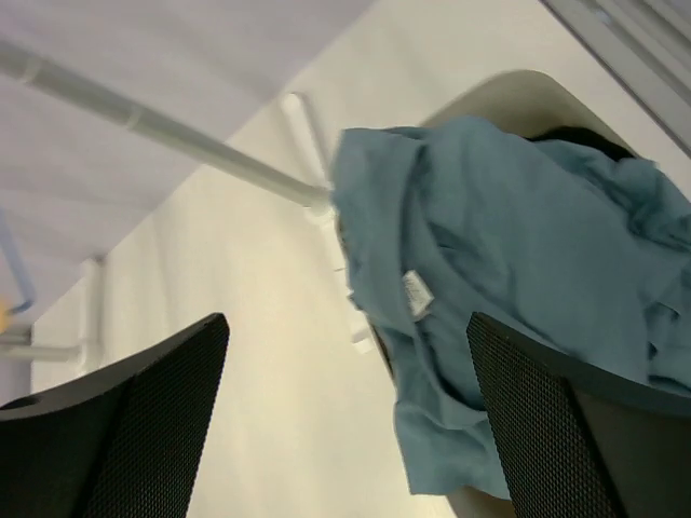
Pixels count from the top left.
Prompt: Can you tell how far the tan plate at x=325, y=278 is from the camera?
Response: This image doesn't seem to have a tan plate in it.

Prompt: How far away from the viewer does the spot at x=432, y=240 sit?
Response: The spot at x=432, y=240 sits about 26.3 cm away.

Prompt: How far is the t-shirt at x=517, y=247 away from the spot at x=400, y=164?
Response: Around 9.4 cm, point to point.

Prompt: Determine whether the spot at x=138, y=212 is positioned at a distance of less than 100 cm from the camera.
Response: Yes.

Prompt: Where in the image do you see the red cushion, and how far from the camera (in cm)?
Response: The camera can't see the red cushion from here.

